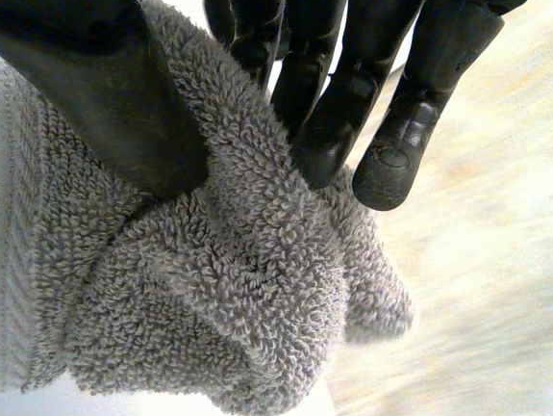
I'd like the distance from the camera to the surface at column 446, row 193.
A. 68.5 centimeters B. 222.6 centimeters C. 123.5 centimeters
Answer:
A
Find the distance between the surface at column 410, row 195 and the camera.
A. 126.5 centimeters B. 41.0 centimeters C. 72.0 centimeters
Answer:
C
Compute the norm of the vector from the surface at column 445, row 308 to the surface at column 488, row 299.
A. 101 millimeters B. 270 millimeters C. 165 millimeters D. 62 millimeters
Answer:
D
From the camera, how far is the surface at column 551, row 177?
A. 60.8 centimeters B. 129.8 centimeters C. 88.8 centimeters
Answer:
A
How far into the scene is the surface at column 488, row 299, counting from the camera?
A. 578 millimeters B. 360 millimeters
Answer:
A
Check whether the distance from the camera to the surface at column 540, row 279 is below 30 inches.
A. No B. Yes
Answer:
B
